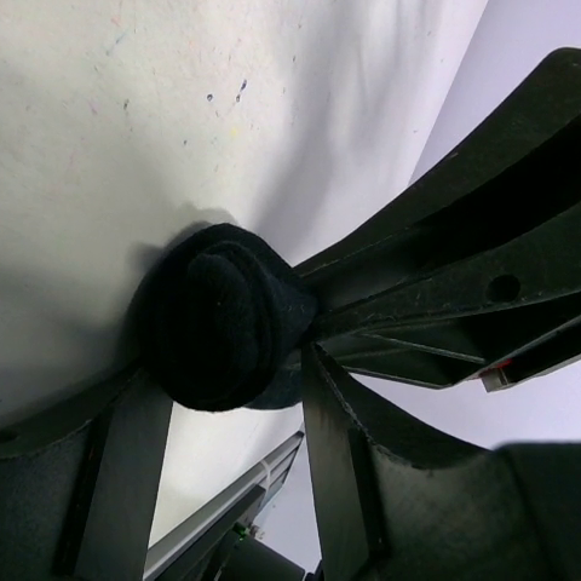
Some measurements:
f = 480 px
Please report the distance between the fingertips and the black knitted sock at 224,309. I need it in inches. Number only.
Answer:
1.4
